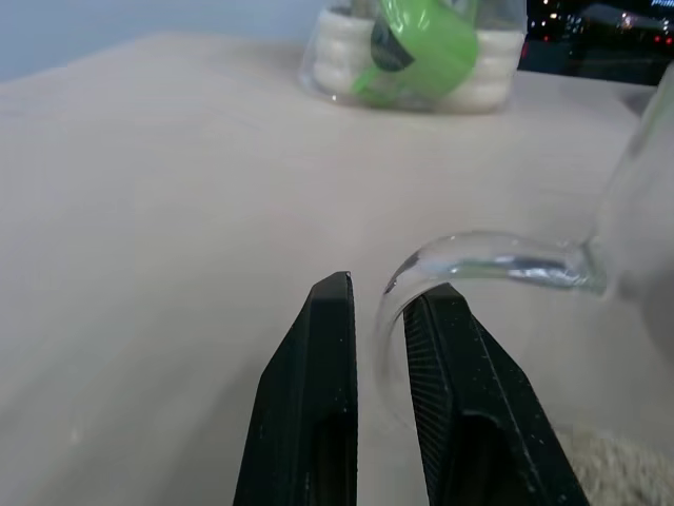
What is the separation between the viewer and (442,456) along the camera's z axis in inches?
2.47

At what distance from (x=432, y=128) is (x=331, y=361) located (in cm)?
33.5

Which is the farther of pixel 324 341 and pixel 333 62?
pixel 333 62

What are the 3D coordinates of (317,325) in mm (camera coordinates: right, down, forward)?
(-3, 12, 73)

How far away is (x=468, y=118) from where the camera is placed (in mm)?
389

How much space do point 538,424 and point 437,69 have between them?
33.5cm

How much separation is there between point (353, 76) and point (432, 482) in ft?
1.240

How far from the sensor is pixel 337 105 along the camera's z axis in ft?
1.293

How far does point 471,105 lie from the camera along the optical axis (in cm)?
39.9

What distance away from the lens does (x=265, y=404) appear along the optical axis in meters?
0.064

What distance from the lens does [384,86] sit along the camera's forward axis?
36.8cm

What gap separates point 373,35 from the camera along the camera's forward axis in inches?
13.70

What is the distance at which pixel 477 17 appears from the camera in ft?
1.138

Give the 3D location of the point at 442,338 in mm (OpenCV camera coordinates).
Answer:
(18, 14, 70)

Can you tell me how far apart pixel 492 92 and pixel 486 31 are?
0.178 ft

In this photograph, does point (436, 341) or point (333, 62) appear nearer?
point (436, 341)

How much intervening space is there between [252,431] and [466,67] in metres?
0.358

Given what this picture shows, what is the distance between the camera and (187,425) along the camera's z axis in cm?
12.9

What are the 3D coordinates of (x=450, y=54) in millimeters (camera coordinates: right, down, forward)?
(92, -163, 331)

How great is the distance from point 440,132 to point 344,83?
109 millimetres
